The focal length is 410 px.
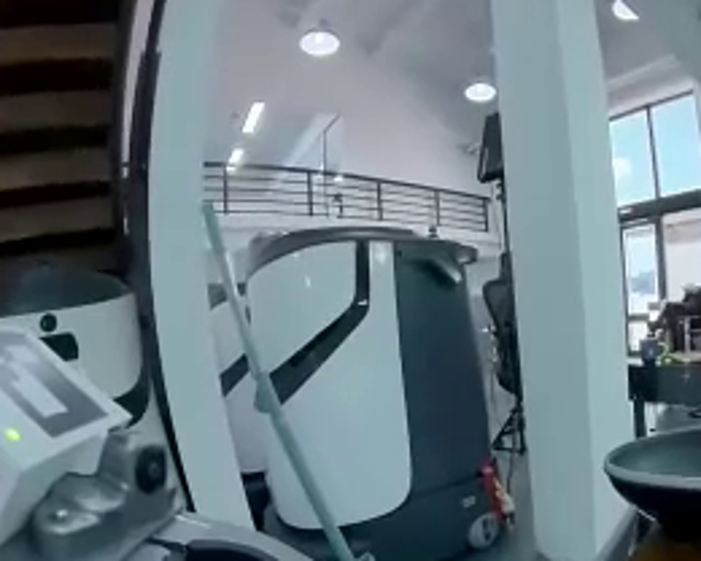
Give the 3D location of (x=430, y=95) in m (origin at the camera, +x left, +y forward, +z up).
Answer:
(-1.129, 6.996, 3.124)

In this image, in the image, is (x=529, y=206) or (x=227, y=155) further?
(x=227, y=155)

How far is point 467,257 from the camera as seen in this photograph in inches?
52.02

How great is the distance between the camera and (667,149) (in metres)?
5.080

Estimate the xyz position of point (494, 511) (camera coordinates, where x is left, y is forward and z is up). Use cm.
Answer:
(-41.6, 110.6, -72.7)

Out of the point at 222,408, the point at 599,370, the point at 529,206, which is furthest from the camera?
the point at 529,206

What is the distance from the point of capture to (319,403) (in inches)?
43.15

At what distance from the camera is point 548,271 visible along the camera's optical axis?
97.6 centimetres

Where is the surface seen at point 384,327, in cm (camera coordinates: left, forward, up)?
(-9.0, 117.1, -12.8)

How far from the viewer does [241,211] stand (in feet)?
21.131

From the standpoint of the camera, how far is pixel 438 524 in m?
1.052

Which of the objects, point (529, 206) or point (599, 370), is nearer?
point (599, 370)

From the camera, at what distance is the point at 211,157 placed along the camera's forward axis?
6.506 metres

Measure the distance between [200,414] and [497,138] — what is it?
169.4 cm

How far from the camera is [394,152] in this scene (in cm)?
672.3

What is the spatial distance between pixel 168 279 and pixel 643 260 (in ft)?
21.650

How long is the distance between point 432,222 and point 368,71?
261.5cm

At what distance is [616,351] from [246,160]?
20.863ft

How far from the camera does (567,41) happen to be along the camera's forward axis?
3.267 feet

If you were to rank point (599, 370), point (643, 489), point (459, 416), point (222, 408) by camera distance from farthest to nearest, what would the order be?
point (459, 416) → point (599, 370) → point (222, 408) → point (643, 489)

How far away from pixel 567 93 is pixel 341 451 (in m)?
1.107

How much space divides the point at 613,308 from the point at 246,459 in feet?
5.182
